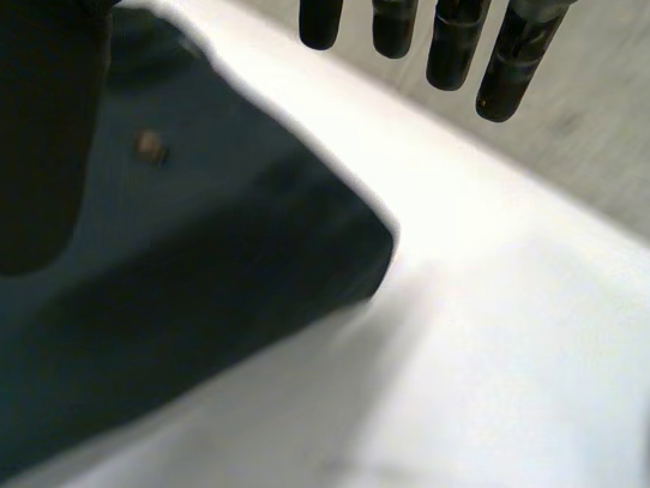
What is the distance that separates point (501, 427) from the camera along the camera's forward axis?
0.744ft

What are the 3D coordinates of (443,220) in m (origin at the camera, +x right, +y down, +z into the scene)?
(0.092, -0.019, 0.376)

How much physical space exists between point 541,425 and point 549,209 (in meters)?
0.33

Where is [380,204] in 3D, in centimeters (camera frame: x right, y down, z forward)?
(4.1, -3.0, 35.3)

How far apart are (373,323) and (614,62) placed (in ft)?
1.52

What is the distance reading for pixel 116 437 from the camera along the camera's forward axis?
0.15 metres

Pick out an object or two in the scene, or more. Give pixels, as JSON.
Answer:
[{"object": "garment", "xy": [136, 253]}]

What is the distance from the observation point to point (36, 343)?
15.8cm

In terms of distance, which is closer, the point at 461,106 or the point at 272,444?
the point at 272,444

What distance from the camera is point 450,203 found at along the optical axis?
1.345 ft

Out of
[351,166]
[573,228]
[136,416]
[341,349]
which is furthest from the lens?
[573,228]

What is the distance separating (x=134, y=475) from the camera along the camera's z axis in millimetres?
146

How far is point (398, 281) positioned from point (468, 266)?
74mm

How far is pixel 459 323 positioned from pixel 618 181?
399 millimetres

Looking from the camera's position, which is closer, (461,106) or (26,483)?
(26,483)

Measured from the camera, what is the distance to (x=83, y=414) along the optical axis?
0.495ft

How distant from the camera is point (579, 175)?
57.4 centimetres

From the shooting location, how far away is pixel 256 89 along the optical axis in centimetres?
44.2
